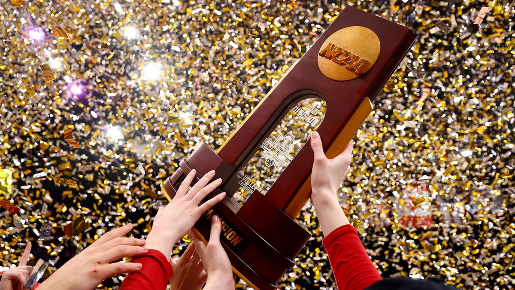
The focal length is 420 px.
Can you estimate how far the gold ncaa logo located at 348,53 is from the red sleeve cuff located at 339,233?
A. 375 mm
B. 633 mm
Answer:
A
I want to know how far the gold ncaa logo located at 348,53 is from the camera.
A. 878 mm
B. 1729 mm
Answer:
A
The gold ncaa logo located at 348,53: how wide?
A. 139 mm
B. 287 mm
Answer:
A
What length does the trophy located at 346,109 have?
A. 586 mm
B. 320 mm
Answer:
A
